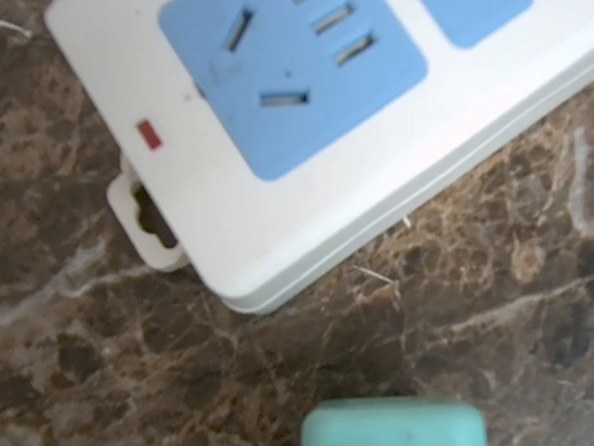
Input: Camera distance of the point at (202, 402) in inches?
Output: about 4.1 in
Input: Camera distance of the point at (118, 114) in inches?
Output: about 3.4 in
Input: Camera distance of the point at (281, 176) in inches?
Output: about 3.3 in
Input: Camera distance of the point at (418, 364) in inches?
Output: about 4.1 in
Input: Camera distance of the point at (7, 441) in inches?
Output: about 4.2 in
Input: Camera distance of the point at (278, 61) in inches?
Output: about 3.5 in
